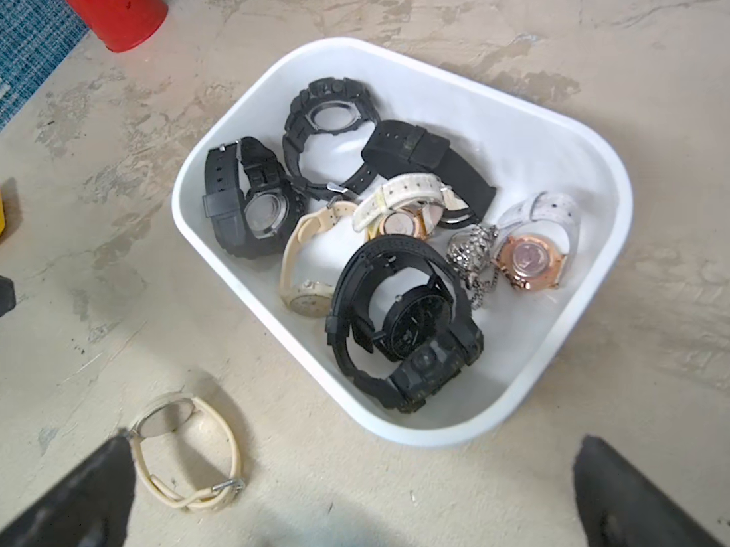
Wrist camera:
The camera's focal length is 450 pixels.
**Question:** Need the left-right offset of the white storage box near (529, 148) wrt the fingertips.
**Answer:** right: 9.5 cm

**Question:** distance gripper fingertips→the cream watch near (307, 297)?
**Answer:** 18.0 cm

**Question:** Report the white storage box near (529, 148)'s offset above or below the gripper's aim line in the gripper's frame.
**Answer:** up: 0.8 cm

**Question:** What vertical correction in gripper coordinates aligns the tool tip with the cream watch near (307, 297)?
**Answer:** down: 7.5 cm

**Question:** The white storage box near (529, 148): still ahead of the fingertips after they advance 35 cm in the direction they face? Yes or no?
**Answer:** no

